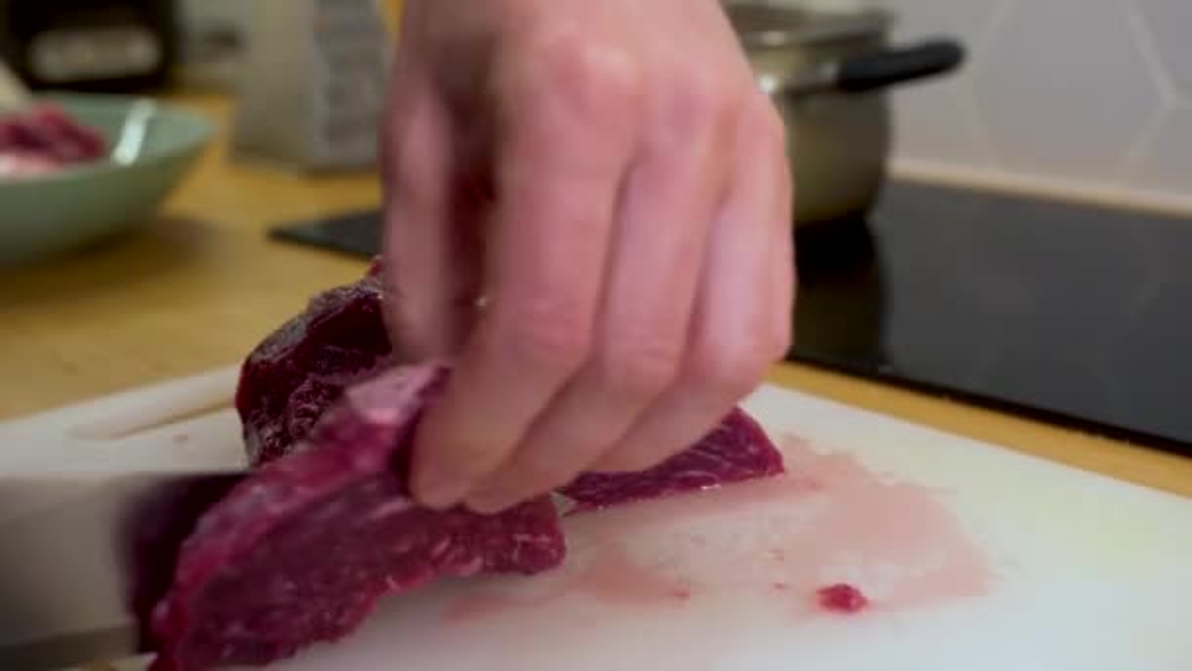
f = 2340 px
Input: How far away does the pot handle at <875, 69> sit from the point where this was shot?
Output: Roughly 38.3 inches from the viewpoint.
